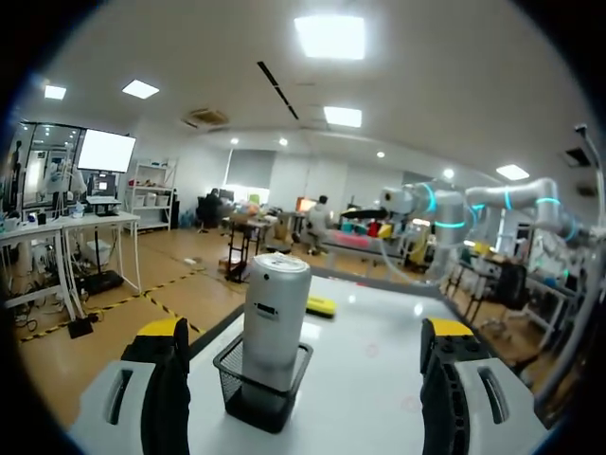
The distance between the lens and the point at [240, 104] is 280cm.
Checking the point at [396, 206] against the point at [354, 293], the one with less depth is the point at [396, 206].
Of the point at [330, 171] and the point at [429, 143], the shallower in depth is the point at [429, 143].
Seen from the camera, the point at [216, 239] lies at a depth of 410cm.
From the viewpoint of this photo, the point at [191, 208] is 467cm away.
